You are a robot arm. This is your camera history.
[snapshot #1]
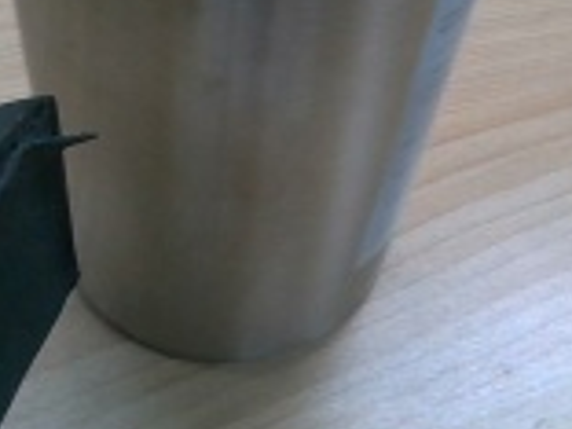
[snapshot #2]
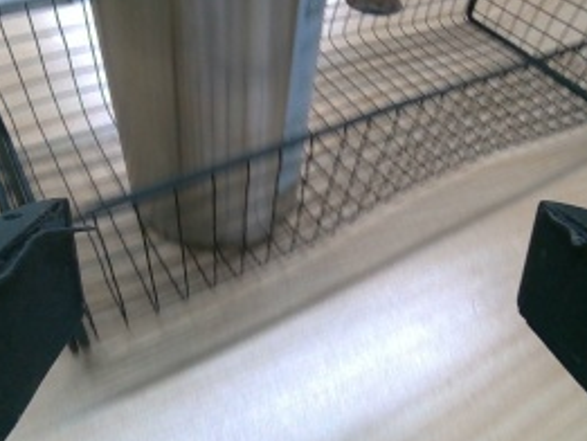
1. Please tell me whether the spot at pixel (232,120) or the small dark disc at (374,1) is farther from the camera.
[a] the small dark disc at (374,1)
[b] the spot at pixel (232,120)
a
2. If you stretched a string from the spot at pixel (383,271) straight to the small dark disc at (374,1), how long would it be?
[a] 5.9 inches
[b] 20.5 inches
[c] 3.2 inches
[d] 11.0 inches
d
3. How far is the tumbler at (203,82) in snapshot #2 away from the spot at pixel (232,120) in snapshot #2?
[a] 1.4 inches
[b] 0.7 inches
b
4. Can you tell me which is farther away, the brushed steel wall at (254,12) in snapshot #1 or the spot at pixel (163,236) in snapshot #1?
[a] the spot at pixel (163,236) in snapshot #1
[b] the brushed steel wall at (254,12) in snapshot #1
a
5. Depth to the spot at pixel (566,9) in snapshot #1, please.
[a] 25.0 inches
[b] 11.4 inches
b
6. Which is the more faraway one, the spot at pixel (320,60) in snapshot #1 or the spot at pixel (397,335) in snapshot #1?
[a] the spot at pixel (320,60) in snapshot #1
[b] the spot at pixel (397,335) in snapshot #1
b
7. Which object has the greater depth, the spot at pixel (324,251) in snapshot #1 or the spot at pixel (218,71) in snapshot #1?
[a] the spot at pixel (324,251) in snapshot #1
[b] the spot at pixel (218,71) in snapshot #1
a
